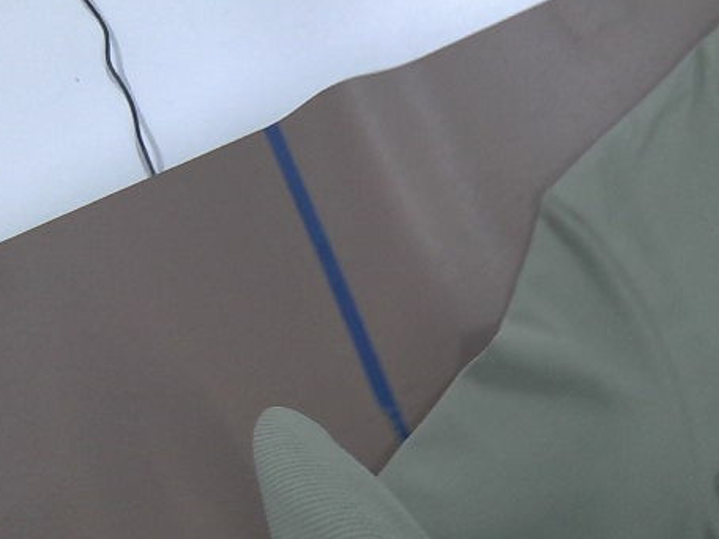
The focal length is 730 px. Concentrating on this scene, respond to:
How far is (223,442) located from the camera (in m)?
0.418

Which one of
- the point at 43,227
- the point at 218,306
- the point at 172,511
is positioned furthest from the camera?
the point at 43,227

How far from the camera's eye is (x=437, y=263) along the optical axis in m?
0.437

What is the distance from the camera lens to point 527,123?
461 millimetres

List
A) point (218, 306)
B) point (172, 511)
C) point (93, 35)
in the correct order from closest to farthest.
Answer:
1. point (172, 511)
2. point (218, 306)
3. point (93, 35)

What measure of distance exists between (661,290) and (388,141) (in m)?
0.189

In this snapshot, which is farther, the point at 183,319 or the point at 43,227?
the point at 43,227

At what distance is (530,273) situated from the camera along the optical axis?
1.398 ft

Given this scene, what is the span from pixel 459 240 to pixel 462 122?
8.0 centimetres

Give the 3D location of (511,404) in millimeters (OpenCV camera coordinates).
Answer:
(85, 75, 401)

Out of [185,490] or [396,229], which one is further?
[396,229]

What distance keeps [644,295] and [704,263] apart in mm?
40

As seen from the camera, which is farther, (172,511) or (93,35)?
(93,35)

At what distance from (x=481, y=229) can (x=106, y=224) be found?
0.771 ft

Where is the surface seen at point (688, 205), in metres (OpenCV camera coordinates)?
(0.195, -0.038, 0.428)

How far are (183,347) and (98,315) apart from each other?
59mm

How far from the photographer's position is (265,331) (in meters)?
0.437

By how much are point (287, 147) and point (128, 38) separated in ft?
0.858

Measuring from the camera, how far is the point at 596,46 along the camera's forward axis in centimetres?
47.4

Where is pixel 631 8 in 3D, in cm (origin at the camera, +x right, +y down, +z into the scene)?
(17.8, -17.0, 48.0)

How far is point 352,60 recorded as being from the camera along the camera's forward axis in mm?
618

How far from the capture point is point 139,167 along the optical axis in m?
0.605

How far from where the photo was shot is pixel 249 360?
0.432 m
